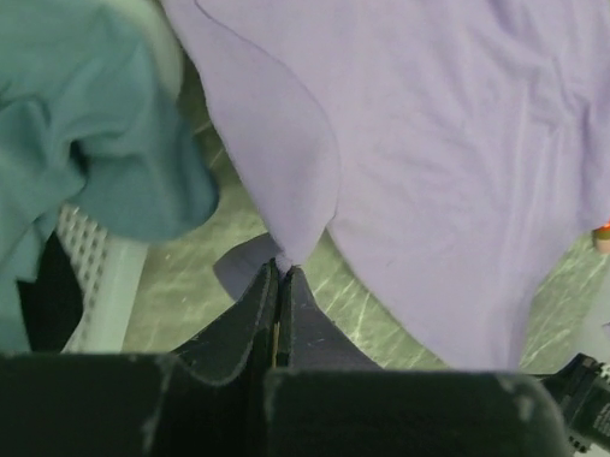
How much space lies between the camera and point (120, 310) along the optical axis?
0.874ft

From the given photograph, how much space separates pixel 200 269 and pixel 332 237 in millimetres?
132

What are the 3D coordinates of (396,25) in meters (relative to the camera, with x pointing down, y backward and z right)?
(-0.177, -0.405, 0.080)

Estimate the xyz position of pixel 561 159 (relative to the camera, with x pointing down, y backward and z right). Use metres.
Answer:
(-0.090, -0.609, 0.334)

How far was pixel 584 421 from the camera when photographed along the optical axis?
19.27 inches

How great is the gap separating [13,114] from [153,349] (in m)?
0.238

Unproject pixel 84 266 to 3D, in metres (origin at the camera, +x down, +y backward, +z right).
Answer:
(0.022, -0.274, -0.129)

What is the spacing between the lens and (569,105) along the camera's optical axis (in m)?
0.579

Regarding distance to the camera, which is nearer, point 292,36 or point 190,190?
point 190,190

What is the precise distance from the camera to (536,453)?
3.0 centimetres

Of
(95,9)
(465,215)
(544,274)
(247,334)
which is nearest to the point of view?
(247,334)

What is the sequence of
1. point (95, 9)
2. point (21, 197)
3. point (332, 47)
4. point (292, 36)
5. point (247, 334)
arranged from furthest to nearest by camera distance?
point (332, 47) > point (292, 36) > point (21, 197) > point (95, 9) > point (247, 334)

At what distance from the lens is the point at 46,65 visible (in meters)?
0.226

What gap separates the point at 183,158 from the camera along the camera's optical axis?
23.6 cm

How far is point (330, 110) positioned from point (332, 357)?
333 millimetres

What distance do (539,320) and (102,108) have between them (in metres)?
0.718

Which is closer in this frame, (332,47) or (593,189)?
(332,47)

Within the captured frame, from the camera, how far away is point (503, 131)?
533 mm

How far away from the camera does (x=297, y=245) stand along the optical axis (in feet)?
0.673

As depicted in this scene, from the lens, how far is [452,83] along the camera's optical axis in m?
0.466

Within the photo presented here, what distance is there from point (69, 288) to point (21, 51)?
0.448 feet

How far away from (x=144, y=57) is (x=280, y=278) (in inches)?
5.52

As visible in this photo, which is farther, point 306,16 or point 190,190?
point 306,16
